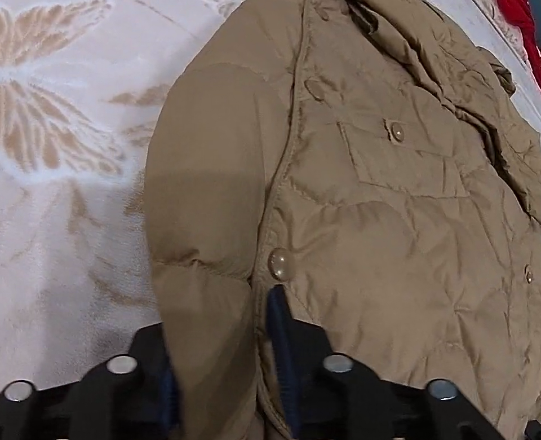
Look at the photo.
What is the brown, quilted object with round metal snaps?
A jacket
What's the camera's distance to the tan puffer jacket at <372, 201>, in centimetres?
approx. 17.0 cm
Tell me how far into the scene the spot at <6, 116> sits, measured from the camera. Answer in centimetres.
approx. 10.5 cm
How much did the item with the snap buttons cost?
Can't tell from the photo
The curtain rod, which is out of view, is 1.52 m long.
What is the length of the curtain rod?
1.52 m
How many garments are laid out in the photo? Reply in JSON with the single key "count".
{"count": 1}
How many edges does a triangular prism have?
Nine
